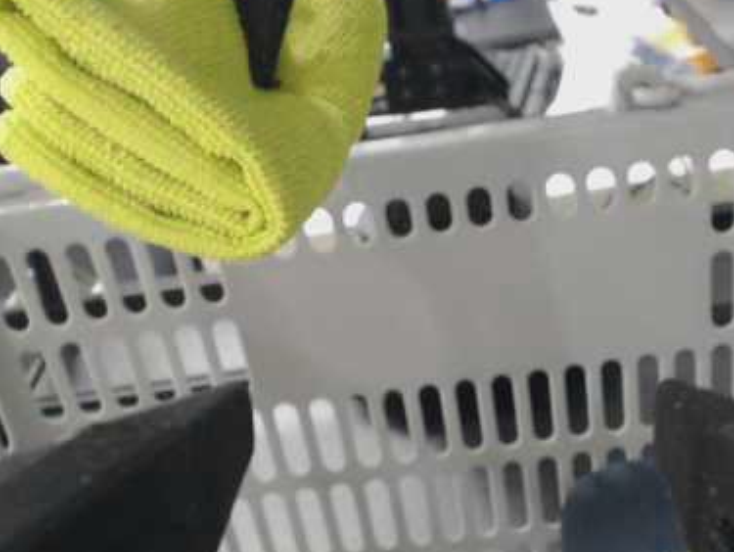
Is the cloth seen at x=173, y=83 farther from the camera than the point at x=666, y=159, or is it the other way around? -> point at x=666, y=159
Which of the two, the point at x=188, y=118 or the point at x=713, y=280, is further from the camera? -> point at x=713, y=280
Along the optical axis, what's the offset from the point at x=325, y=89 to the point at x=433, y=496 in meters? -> 0.188
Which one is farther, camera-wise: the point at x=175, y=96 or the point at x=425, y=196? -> point at x=425, y=196
